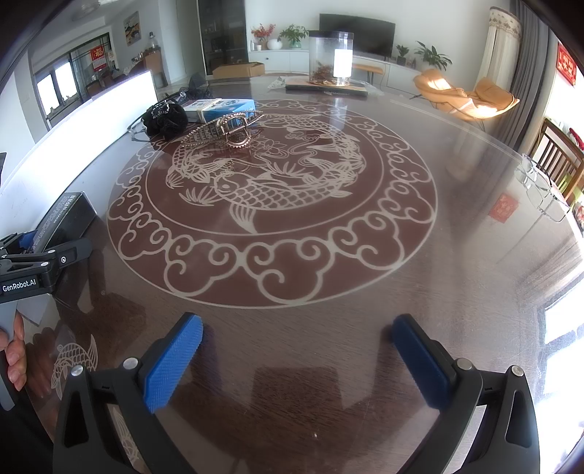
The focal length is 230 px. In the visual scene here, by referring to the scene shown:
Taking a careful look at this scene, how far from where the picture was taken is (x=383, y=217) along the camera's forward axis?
0.16 meters

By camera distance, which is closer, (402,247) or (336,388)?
(336,388)

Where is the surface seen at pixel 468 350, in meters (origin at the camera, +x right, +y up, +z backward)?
(0.106, -0.063, -0.097)

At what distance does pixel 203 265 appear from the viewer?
133 millimetres

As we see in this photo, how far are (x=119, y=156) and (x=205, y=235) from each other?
0.851ft

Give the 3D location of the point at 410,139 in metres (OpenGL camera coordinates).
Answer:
(0.149, 0.144, -0.240)

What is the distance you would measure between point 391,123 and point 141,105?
0.45 metres

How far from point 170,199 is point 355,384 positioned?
0.19 m

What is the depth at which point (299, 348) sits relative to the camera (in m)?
0.11

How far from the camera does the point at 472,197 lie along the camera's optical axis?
178 mm

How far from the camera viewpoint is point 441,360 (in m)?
0.07

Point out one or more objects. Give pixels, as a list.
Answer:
- clear jar [330,58]

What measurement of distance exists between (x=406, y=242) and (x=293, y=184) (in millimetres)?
99

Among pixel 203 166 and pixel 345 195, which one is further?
pixel 203 166

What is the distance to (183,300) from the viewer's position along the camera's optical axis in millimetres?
120

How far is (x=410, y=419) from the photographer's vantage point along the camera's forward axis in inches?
3.14

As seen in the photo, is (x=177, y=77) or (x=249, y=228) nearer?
(x=249, y=228)

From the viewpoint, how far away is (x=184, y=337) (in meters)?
0.09
